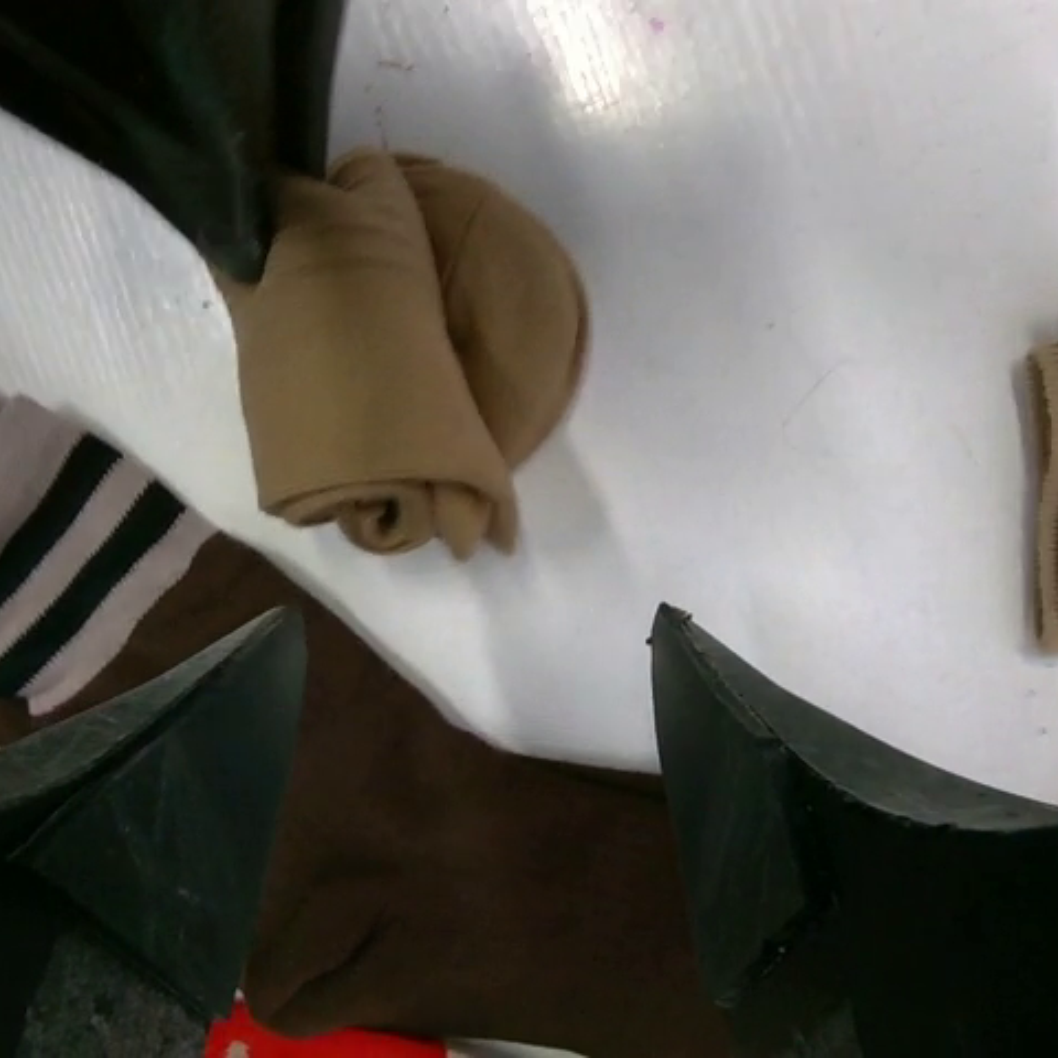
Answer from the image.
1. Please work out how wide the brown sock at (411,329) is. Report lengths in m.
0.080 meters
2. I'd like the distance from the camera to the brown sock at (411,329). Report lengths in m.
0.164 meters
